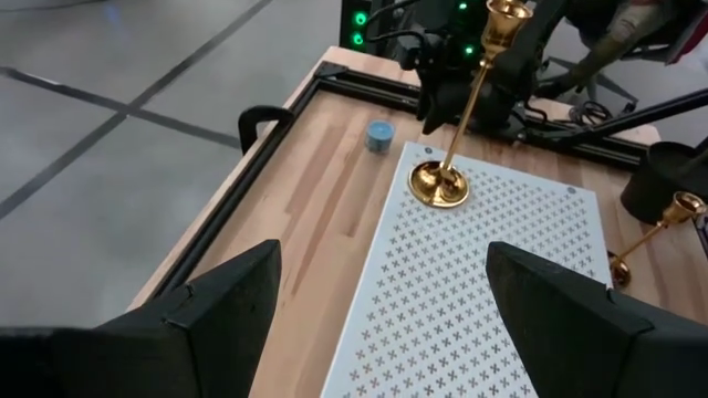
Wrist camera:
How far are the fingers' ends from the brass holder near (438, 184)?
[A] 0.143 metres
[B] 0.294 metres
Answer:
[B] 0.294 metres
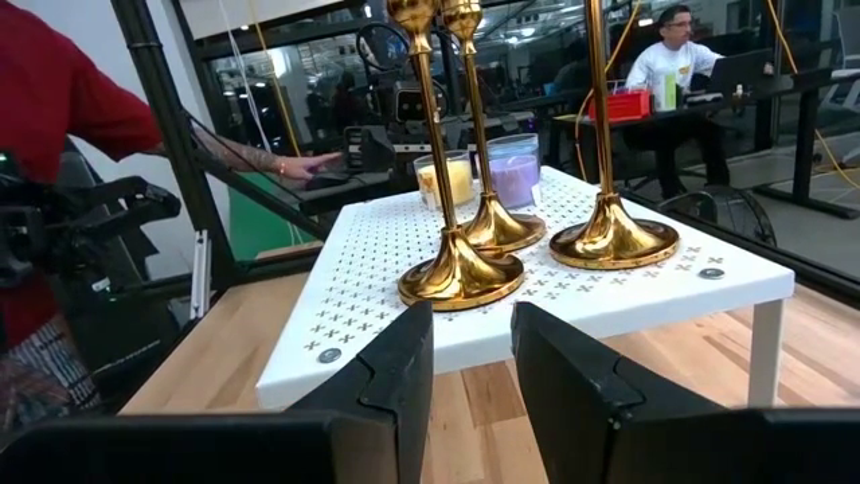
How far are the fingers' ends from the candle stick holder near (616, 242)?
[A] 0.139 metres
[B] 0.072 metres
Answer:
[A] 0.139 metres
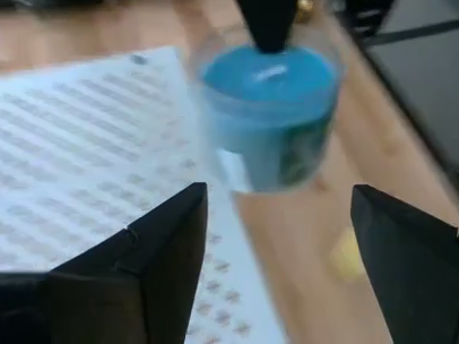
How far are the fingers' ends from the blue candle jar near (288, 95)?
[A] 0.070 metres
[B] 0.020 metres
[C] 0.038 metres
Answer:
[C] 0.038 metres
